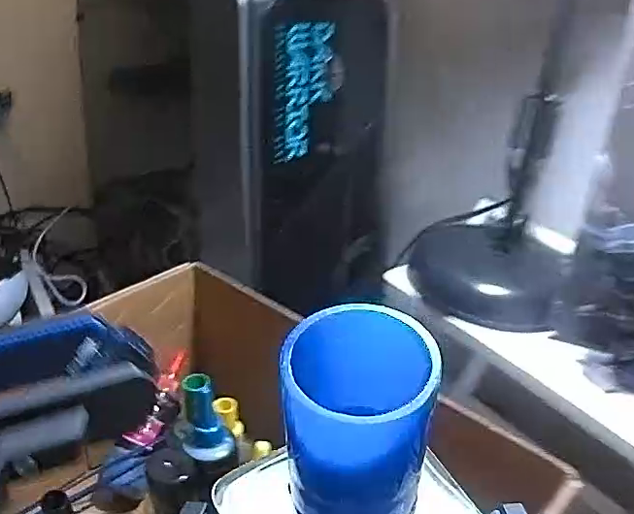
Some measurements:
* **less depth (pixel (561,306) vs pixel (443,245)):** pixel (561,306)
* **camera-nearest of pixel (52,29) and pixel (560,348):** pixel (560,348)
* **distance from camera to pixel (531,504):** 31.4cm
* **camera range to pixel (552,337):** 43.2cm
* **sensor-to-pixel (622,281) distance:** 35.8cm
* **distance pixel (561,306) to pixel (52,29):** 84.8cm
* **spatial distance pixel (531,504) to pixel (560,348):** 14.6cm
